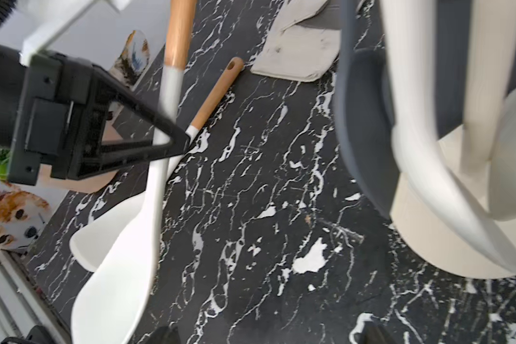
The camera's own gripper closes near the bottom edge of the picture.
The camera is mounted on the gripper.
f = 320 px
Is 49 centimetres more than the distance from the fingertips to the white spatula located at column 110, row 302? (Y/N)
Y
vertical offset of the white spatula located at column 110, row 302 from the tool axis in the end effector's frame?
12.4 centimetres down
